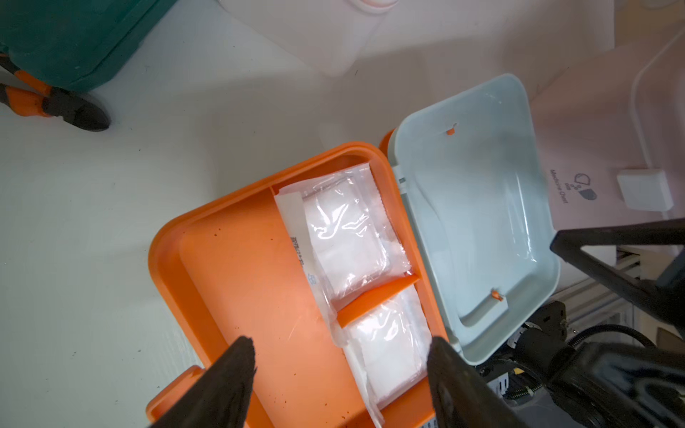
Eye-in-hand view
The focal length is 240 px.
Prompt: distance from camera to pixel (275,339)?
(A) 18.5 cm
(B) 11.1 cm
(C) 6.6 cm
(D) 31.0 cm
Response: (A)

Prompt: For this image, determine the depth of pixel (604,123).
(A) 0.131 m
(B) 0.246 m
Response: (B)

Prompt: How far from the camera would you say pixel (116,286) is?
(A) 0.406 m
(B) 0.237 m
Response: (B)

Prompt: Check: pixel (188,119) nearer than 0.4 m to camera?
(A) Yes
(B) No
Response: (A)

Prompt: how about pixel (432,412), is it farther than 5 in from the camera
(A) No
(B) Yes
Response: (B)

